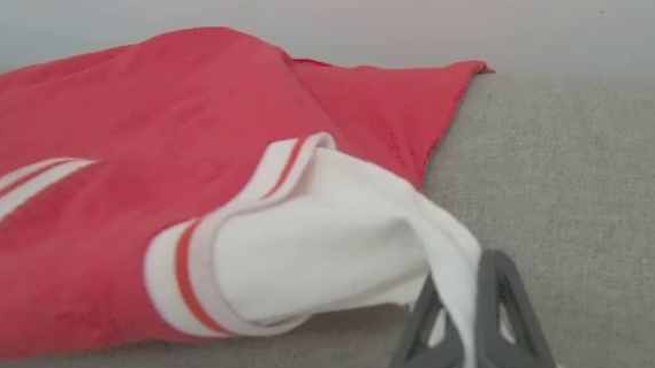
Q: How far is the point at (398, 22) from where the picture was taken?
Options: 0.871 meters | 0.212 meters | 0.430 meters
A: 0.430 meters
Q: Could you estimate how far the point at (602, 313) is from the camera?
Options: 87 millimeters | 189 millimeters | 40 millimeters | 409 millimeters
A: 189 millimeters
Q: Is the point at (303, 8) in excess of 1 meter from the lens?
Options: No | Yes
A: No
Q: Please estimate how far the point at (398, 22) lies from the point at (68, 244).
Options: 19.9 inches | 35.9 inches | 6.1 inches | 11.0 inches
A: 11.0 inches
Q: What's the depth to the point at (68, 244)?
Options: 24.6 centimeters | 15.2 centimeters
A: 24.6 centimeters
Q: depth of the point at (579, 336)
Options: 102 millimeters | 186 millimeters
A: 186 millimeters
